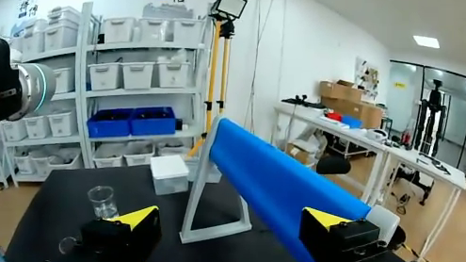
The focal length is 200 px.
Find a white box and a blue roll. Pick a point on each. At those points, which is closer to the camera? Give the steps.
White box: at (169, 172), depth ≈ 54.8 cm
Blue roll: at (270, 179), depth ≈ 18.9 cm
Depths: 18.9 < 54.8
Closer to the camera: blue roll
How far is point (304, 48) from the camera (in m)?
2.739
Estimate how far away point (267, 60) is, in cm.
257.8
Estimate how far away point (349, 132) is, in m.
1.567
